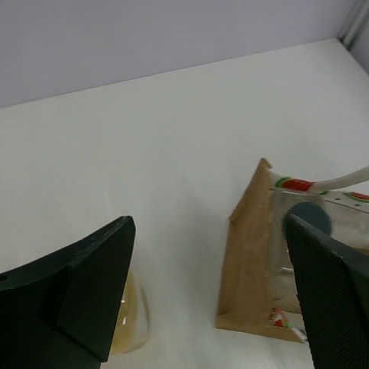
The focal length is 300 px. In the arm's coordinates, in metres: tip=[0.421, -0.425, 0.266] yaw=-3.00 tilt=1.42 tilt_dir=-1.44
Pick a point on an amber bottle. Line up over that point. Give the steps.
Amber bottle: pixel (130, 323)
Spot straight below the gripper: (187, 306)
Error right in the picture ≈ -0.047 m
Error up in the picture ≈ -0.033 m
Picture right, in the arm's axes = (cos(yaw), sin(yaw)) = (cos(-3.00), sin(-3.00)) = (-0.990, -0.141)
Picture up, in the arm's axes = (-sin(yaw), cos(yaw)) = (0.141, -0.990)
Move = error right × picture right + error up × picture up = -0.047 × (-0.990, -0.141) + (-0.033) × (0.141, -0.990) = (0.042, 0.039) m
Target = tip + move = (0.421, -0.425) + (0.042, 0.039) = (0.463, -0.386) m
Length of the move = √(0.042² + 0.039²) = 0.057 m
Lined up before the move (within 0.02 m)? 0.057 ≥ 0.02, so no
